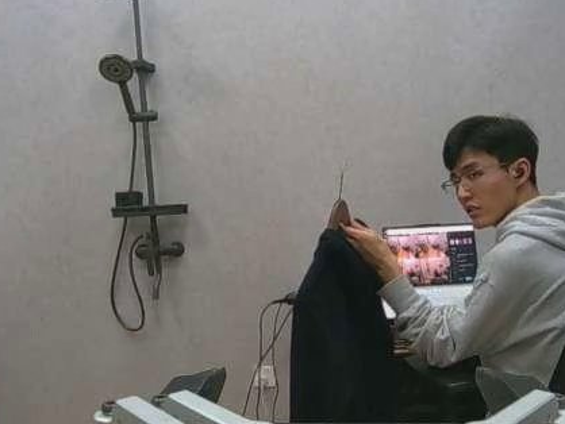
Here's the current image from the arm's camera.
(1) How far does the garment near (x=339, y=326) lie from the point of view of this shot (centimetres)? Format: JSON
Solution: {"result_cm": 105.5}
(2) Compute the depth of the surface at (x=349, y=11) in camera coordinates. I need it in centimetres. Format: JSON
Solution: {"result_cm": 207.1}
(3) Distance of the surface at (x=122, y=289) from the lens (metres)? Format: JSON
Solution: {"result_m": 2.204}
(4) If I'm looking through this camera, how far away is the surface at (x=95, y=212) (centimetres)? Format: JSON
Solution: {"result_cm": 220.5}
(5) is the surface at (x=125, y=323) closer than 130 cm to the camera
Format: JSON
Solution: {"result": false}
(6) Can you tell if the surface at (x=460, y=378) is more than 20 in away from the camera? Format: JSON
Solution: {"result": true}
